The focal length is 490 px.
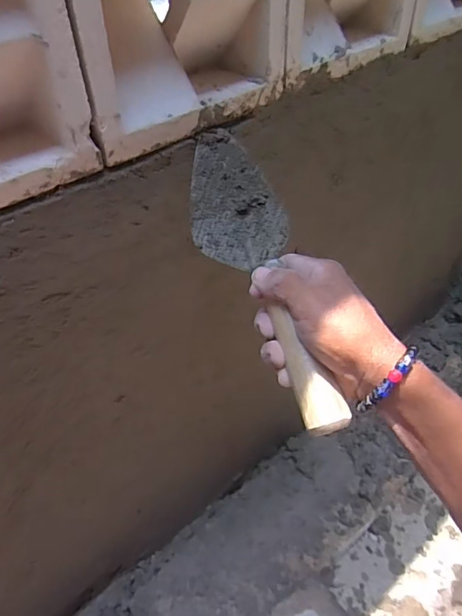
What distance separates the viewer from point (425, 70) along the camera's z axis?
0.601m

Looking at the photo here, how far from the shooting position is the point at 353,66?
0.519 metres

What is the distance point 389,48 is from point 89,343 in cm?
45.1

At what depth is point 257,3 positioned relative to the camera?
422 mm

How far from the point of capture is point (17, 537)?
522mm

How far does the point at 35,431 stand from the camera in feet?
1.539

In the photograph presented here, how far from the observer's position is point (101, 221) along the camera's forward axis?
1.323 feet

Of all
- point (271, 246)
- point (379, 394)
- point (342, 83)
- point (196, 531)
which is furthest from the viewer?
point (196, 531)

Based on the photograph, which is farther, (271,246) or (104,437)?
(104,437)

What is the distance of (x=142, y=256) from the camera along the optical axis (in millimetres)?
455

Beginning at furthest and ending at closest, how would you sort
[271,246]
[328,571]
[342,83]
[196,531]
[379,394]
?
[196,531] > [328,571] > [342,83] > [271,246] > [379,394]

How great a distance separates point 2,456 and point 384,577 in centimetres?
54.7

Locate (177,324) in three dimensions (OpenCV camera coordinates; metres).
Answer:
(-0.058, 0.018, 0.536)

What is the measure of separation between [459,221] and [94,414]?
2.546 feet

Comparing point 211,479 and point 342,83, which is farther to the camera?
point 211,479

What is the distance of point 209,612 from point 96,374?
0.401 m

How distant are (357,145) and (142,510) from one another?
0.550 meters

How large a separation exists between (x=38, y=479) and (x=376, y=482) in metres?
0.504

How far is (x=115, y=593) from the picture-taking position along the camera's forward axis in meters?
0.697

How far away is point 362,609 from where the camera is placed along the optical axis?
67.0 centimetres

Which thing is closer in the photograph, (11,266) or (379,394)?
(379,394)

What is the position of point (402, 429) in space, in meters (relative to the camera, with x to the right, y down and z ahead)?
(0.114, 0.081, 0.328)

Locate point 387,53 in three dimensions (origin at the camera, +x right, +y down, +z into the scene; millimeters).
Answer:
(174, -283, 546)
